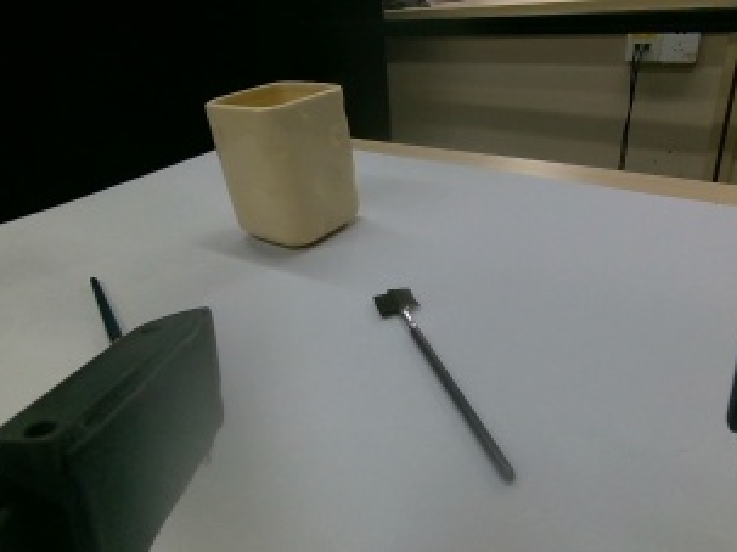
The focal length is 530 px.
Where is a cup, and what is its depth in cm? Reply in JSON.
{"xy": [280, 132], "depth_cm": 36.5}
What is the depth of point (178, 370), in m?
0.076
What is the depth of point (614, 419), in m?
0.240
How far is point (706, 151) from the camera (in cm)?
137.9
